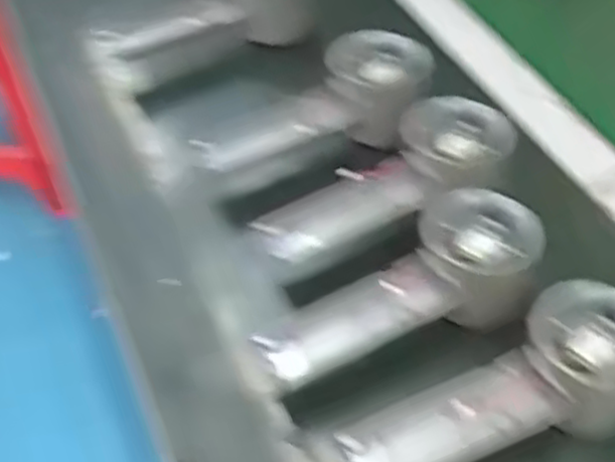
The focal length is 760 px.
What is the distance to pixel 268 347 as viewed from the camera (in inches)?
15.67

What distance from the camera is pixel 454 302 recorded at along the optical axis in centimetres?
39.2

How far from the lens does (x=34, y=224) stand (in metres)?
1.402

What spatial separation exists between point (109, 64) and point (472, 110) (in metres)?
0.283

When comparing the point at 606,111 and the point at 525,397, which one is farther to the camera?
the point at 606,111

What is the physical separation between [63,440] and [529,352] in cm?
123.1

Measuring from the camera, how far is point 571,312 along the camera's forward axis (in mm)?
363

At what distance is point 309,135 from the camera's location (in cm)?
50.1

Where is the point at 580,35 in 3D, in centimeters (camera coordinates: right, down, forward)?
(25.2, -17.9, 68.7)

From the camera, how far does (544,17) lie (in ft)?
2.221

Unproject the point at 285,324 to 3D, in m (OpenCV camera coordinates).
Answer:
(-0.011, 0.051, 0.406)

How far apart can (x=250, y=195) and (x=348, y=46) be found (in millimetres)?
123

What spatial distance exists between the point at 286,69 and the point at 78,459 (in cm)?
105.1

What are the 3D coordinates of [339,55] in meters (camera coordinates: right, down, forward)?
(0.024, -0.118, 0.528)

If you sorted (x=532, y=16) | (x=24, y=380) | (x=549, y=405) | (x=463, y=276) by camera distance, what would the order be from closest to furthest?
(x=549, y=405), (x=463, y=276), (x=532, y=16), (x=24, y=380)

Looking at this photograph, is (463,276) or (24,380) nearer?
(463,276)

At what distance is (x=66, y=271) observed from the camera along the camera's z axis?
1.398 metres

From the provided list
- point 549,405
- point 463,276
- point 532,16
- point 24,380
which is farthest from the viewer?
point 24,380

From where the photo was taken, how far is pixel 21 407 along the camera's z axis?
1.412 m

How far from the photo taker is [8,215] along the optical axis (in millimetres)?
1391

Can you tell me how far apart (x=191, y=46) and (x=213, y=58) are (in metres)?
0.022

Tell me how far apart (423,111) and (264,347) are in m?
0.189
